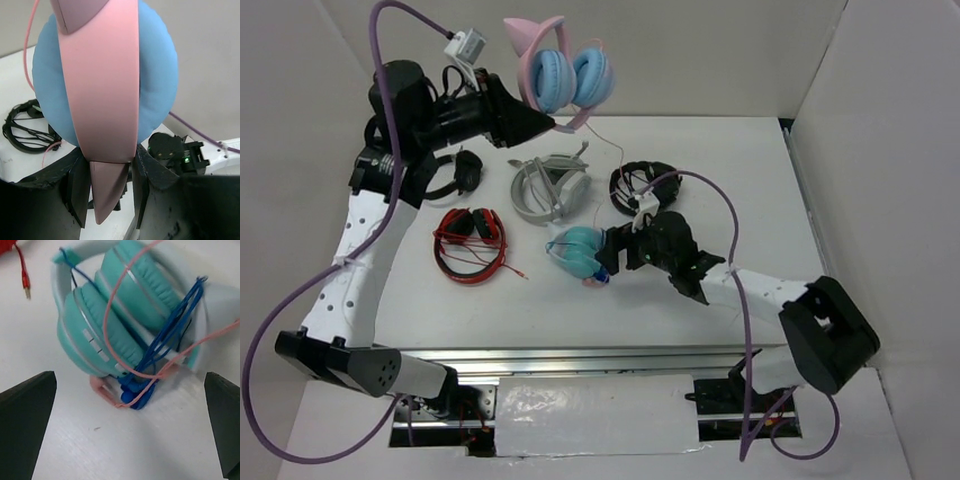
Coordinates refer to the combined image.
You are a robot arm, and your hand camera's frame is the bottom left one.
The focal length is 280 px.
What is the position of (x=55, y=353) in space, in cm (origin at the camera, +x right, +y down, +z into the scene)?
(-7.0, -0.7, 31.0)

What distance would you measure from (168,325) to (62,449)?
164 millimetres

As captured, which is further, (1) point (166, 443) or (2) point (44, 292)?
(2) point (44, 292)

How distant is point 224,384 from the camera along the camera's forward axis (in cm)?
11.9

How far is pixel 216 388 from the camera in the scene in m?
0.126

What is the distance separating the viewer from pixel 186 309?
0.718 ft

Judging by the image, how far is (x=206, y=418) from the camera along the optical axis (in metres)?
0.242

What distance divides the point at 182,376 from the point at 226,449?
0.479 feet

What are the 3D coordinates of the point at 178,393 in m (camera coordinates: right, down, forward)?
(0.055, 0.031, 0.255)

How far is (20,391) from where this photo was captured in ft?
0.380

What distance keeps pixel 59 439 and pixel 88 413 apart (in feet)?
0.131

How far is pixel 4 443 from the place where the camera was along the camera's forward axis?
10.0cm

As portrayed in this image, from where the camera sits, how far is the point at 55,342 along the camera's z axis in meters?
0.313

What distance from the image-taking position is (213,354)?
0.820ft

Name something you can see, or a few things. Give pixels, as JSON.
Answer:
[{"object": "dark blue cord", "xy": [168, 324]}]

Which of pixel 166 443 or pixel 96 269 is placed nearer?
pixel 166 443

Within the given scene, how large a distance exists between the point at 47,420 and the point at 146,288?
122mm

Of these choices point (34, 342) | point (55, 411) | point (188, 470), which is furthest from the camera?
point (34, 342)
